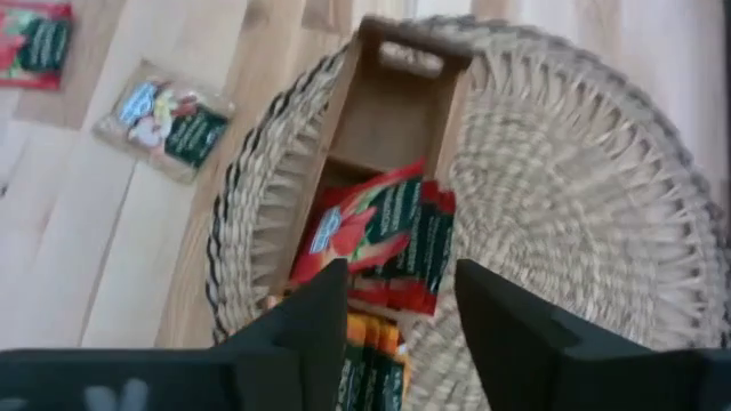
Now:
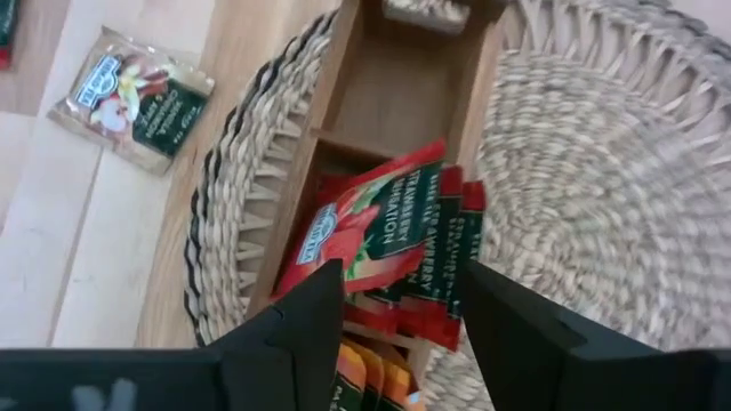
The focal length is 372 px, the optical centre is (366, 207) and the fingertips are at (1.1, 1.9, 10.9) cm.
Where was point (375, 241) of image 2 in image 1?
[373, 234]
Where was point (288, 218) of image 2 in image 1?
[302, 217]
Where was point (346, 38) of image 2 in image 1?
[350, 76]
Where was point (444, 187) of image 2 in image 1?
[425, 195]
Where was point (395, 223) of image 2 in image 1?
[388, 220]
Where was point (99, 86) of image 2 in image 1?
[138, 107]
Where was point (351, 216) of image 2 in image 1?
[353, 215]
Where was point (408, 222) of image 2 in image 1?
[397, 220]
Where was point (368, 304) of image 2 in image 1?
[365, 284]
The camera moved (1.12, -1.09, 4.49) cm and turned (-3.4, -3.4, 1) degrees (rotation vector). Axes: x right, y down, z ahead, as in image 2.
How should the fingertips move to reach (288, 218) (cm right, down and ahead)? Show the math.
Match in image 1: (302, 217)
Lens distortion: small
Corrected for the turn = (302, 217) rotated by (3.4, 3.4, -1) degrees = (325, 196)
Parallax in x = 325 - 288 = 37 px
Pixels from centre = 325 - 366 = -41 px
Depth = (focal length * move right - pixels from centre * move ahead) / parallax = (372 * 1.12 - (-41) * 4.49) / 37 = (416.64 - (-184.09)) / 37 = 600.73 / 37 = 16.2 cm
Right of the camera = (x - centre x) * depth / focal length = (288 - 366) * 16.2 / 372 = -3.4 cm
Down from the camera = (y - centre y) * depth / focal length = (218 - 207) * 16.2 / 372 = 0.5 cm
From the fingertips = (right, down, depth) - fingertips = (-3.4, 0.5, 16.2) - (1.1, 1.9, 10.9) = (-4.5, -1.4, 5.3) cm
If I closed now, would that point be between the fingertips? no
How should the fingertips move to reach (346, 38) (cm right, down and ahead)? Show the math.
Match in image 1: (350, 76)
Lens distortion: small
Corrected for the turn = (350, 76) rotated by (3.4, 3.4, -1) degrees = (369, 51)
Parallax in x = 369 - 346 = 23 px
Pixels from centre = 369 - 366 = 3 px
Depth = (focal length * move right - pixels from centre * move ahead) / parallax = (372 * 1.12 - 3 * 4.49) / 23 = (416.64 - 13.47) / 23 = 403.17 / 23 = 17.5 cm
Right of the camera = (x - centre x) * depth / focal length = (346 - 366) * 17.5 / 372 = -0.9 cm
Down from the camera = (y - centre y) * depth / focal length = (38 - 207) * 17.5 / 372 = -8.0 cm
From the fingertips = (right, down, depth) - fingertips = (-0.9, -8.0, 17.5) - (1.1, 1.9, 10.9) = (-2.0, -9.9, 6.6) cm
If I closed now, would that point be between the fingertips? no
